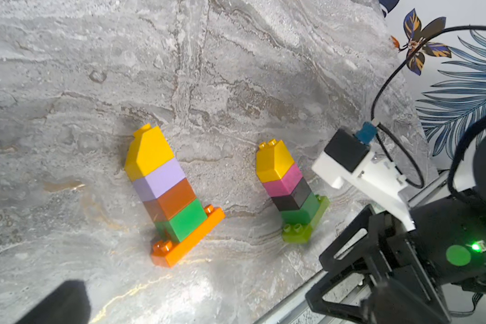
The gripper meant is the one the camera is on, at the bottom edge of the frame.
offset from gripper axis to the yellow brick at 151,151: left by 7 cm, down by 5 cm
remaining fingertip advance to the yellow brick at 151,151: 15 cm
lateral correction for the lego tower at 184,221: left
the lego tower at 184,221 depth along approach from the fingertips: 13 cm
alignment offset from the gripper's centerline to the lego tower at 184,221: left by 4 cm, down by 9 cm
